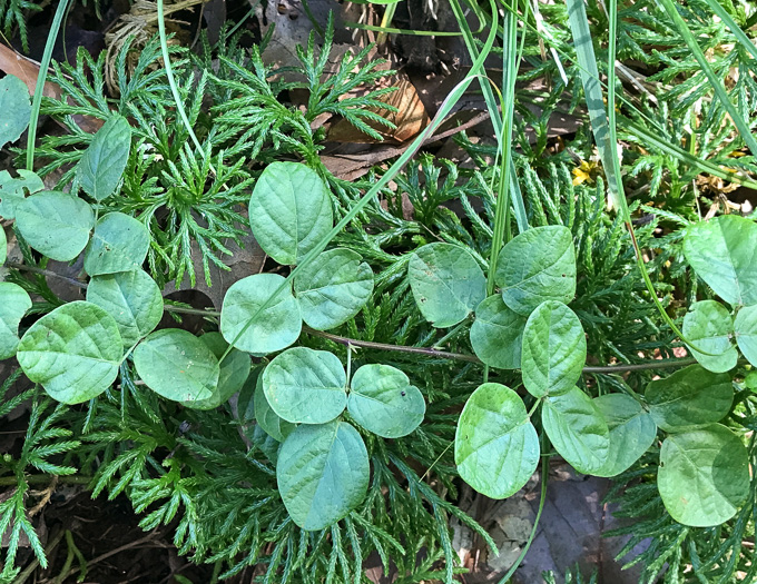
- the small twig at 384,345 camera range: 19.7 cm
